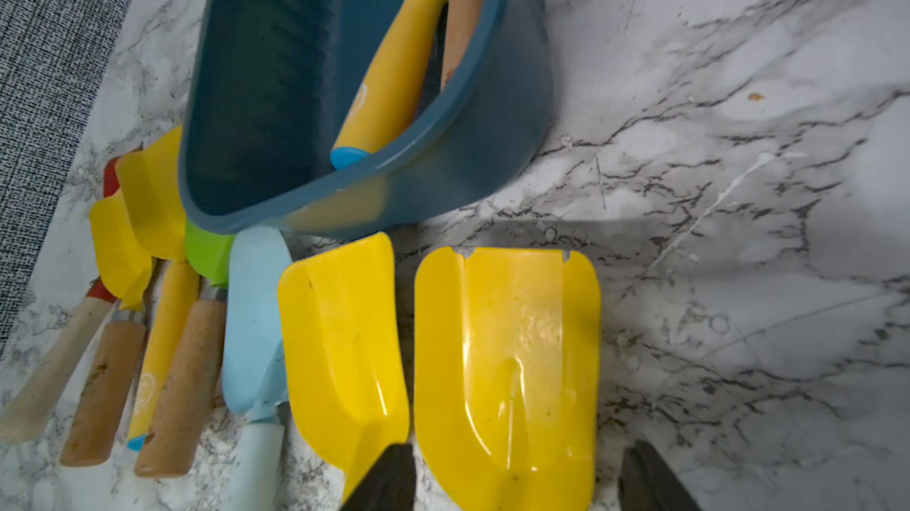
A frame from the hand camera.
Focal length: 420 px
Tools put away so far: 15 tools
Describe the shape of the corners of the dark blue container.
rounded
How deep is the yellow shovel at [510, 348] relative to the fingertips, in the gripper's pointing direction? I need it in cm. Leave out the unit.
4.7
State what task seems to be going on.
sorting or picking up toy garden tools
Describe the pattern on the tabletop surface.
white and grey marble veining
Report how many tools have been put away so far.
15 tools have been put away so far.
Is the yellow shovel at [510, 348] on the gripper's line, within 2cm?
yes
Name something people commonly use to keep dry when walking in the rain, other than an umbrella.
a raincoat
